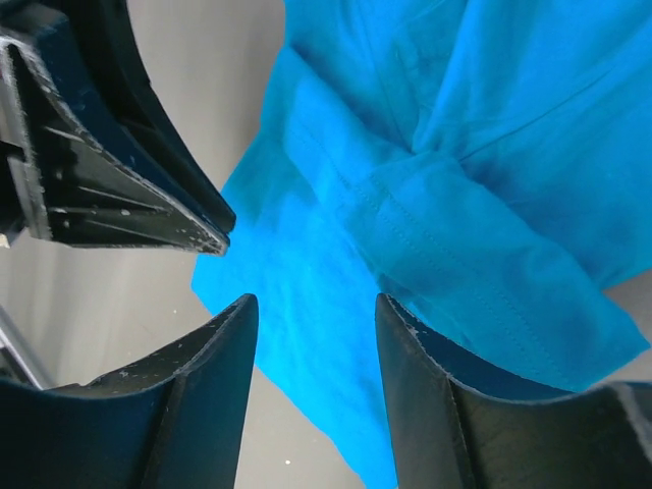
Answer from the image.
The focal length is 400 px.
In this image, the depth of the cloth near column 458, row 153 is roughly 17 centimeters.
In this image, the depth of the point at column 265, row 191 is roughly 24 centimeters.
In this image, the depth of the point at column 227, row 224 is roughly 21 centimeters.
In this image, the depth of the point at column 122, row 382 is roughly 7 centimeters.
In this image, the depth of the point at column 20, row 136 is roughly 14 centimeters.
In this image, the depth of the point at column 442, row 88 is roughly 17 centimeters.
